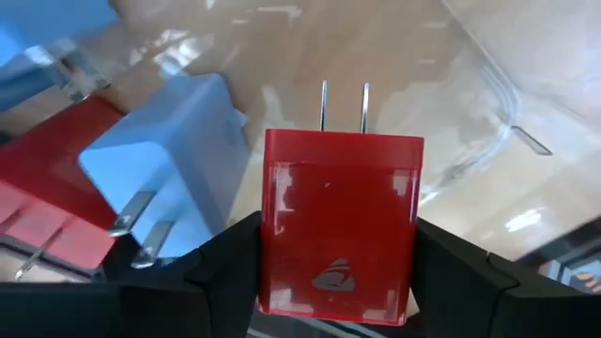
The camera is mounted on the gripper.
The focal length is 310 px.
Prompt: Can I get the width of the red plug block at pixel (x=338, y=236)?
(A) 0.10 m
(B) 0.02 m
(C) 0.21 m
(D) 0.04 m
Response: (D)

Prompt: Could you estimate how far the light blue plug block at pixel (x=174, y=163) is from the camera?
(A) 0.05 m
(B) 0.08 m
Response: (B)

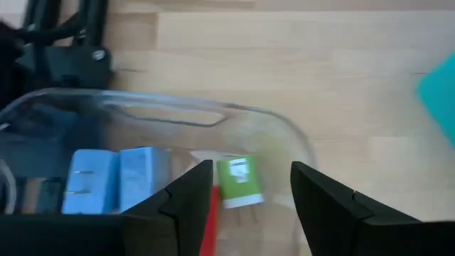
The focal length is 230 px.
Prompt: Can I get the width of the green block? In m, please. Roughly is fine.
Response: 0.03 m

Prompt: Could you estimate how far the green block is from the camera?
(A) 0.18 m
(B) 0.13 m
Response: (A)

